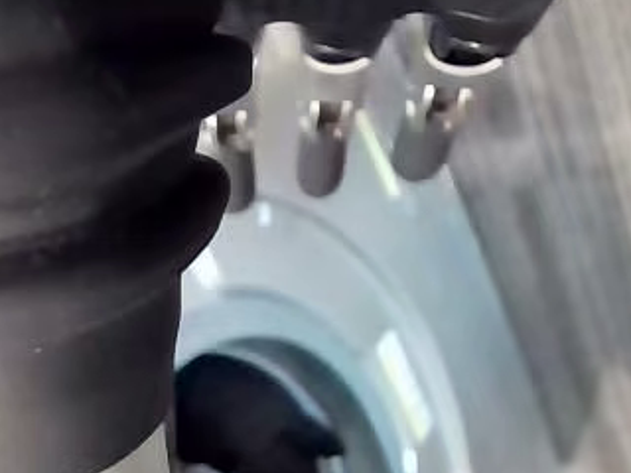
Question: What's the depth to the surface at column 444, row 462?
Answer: 55.2 centimetres

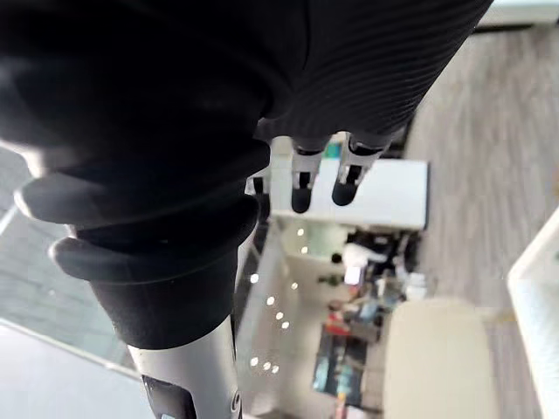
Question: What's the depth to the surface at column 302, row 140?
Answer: 11.7 centimetres

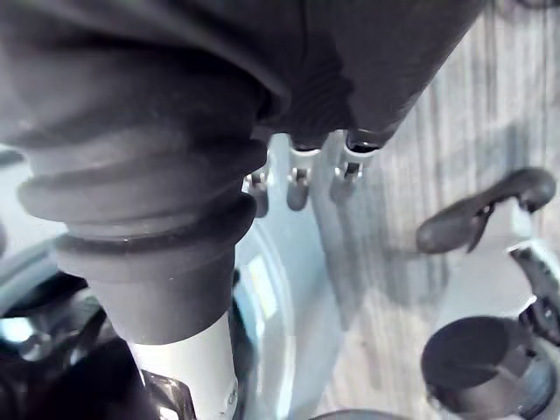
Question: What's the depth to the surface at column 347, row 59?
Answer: 6.6 centimetres

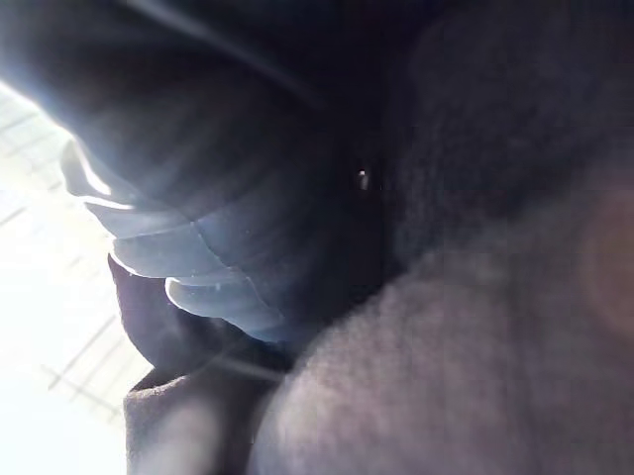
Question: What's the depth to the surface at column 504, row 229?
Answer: 6.2 centimetres

